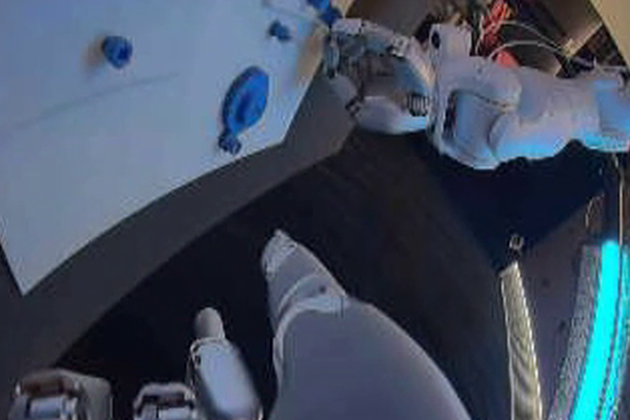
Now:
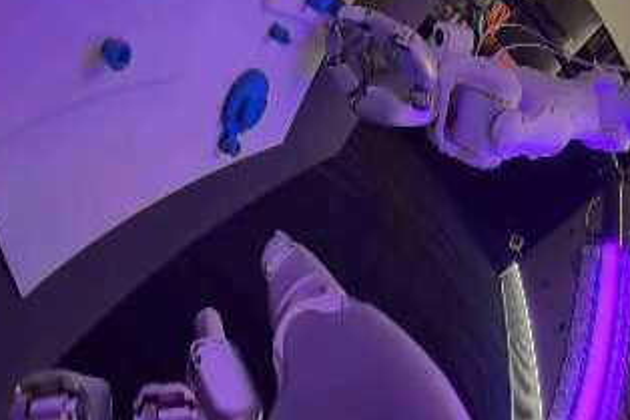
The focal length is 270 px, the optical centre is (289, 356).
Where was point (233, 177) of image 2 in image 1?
[234, 176]
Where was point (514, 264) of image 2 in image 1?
[514, 264]
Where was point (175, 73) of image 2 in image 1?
[176, 71]
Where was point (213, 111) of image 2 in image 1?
[214, 109]
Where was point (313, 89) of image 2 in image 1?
[314, 88]
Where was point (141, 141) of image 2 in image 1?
[141, 139]
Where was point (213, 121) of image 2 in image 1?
[214, 119]
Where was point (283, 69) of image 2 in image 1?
[284, 67]
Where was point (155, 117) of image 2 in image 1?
[155, 115]
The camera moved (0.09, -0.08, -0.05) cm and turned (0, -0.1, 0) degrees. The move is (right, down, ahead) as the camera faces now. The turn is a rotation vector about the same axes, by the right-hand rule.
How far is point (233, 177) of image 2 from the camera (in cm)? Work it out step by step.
In image 1: (234, 176)
Lens distortion: too large to triangulate
Depth by eye ≈ 35.8 cm
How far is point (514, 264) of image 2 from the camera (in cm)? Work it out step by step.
In image 1: (514, 264)
Lens distortion: too large to triangulate
Depth by eye ≈ 197.6 cm
